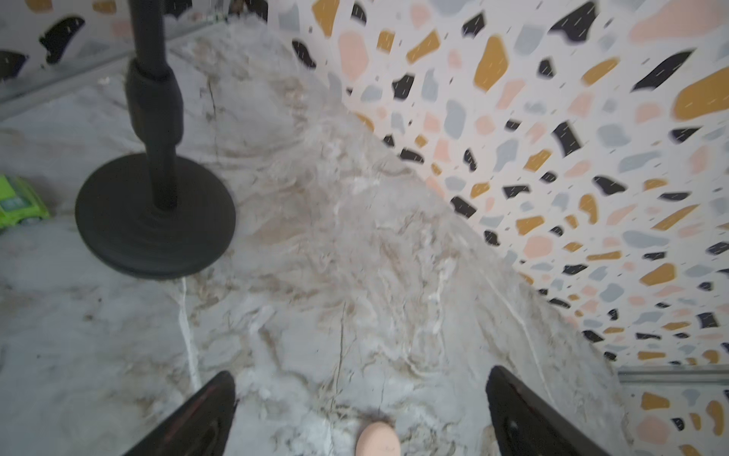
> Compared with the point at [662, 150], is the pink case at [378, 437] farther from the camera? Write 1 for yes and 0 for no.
0
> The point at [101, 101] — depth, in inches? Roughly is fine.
I'd say 10 in.
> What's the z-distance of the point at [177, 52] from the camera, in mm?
It's roughly 309 mm from the lens.
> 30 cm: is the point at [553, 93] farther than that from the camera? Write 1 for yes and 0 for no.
1
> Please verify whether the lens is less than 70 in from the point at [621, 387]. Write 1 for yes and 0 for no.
1
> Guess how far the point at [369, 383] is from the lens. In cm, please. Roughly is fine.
It's 29 cm away.
